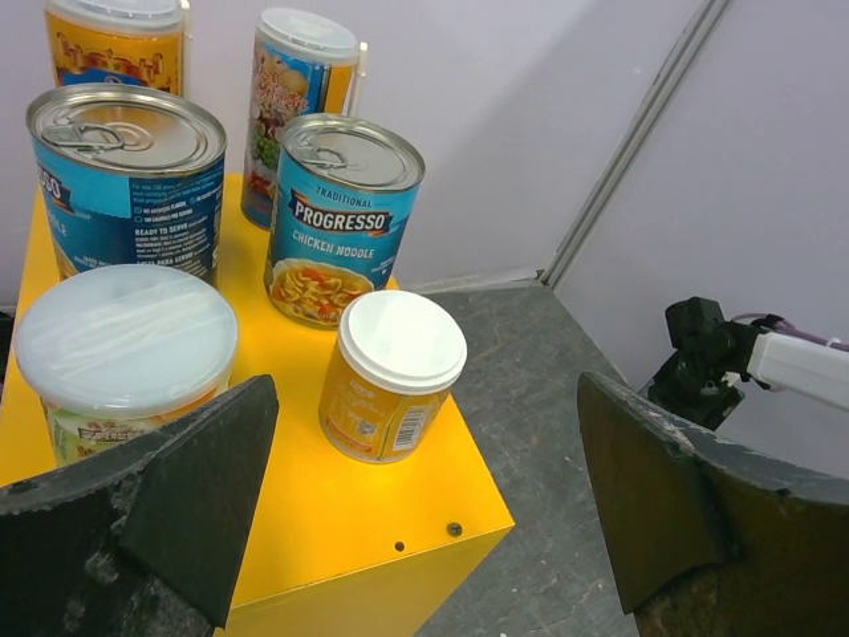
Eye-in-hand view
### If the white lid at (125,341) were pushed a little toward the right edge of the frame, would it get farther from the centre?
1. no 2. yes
1

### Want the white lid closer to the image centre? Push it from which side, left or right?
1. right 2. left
2

